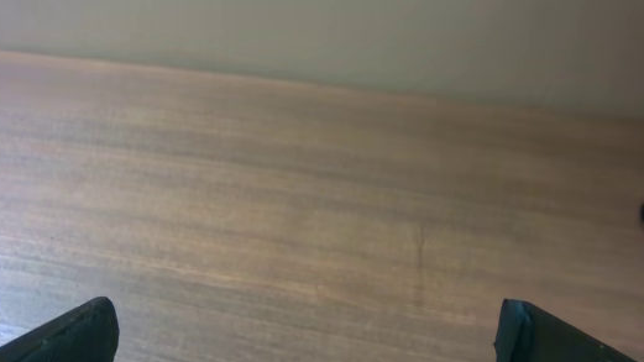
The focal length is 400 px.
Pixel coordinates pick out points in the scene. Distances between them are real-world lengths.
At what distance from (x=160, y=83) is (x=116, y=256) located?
335mm

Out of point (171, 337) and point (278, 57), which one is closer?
point (171, 337)

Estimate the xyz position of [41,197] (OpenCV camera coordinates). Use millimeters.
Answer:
(-247, 14, 345)

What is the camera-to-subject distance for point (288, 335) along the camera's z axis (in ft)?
0.842

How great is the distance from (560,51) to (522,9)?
3.23 inches

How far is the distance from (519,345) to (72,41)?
28.67 inches

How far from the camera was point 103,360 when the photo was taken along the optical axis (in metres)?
0.088

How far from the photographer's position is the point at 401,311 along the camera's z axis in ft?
0.914

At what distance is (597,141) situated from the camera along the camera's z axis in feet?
1.666

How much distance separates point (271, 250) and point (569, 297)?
0.739ft

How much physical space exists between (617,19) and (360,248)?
472 mm

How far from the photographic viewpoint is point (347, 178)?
402mm

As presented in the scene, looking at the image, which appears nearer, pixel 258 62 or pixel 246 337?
pixel 246 337

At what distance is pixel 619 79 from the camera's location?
0.552m

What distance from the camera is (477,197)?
393mm

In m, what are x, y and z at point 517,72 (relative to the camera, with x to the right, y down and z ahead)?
(0.274, -0.153, 0.563)

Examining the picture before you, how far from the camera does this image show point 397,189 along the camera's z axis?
1.289 feet

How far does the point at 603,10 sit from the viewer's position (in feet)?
1.661

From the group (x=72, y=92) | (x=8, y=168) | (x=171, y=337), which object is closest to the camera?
(x=171, y=337)

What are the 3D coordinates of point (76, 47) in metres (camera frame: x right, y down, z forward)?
(-0.390, -0.212, 0.618)

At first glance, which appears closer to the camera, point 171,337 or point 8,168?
point 171,337

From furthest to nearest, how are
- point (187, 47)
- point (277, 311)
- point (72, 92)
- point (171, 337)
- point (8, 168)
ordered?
1. point (187, 47)
2. point (72, 92)
3. point (8, 168)
4. point (277, 311)
5. point (171, 337)

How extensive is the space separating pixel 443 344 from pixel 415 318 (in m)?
0.023
